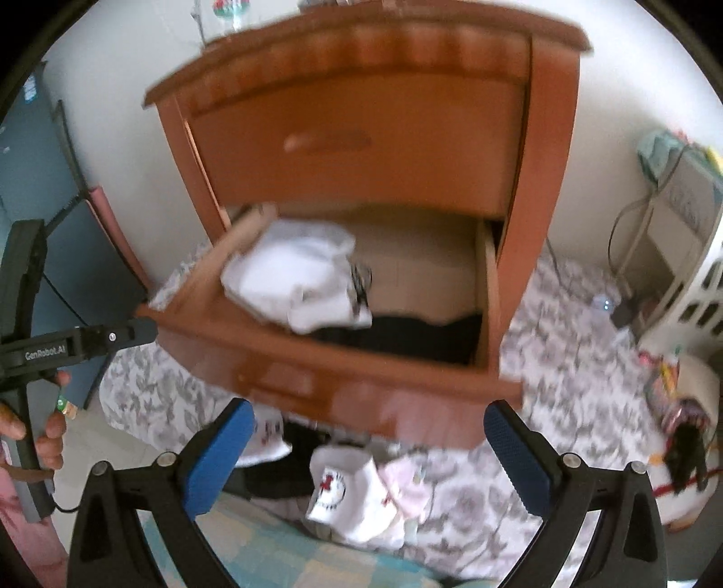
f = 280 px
pixel of the open drawer = column 353, row 367
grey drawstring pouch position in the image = Not found.
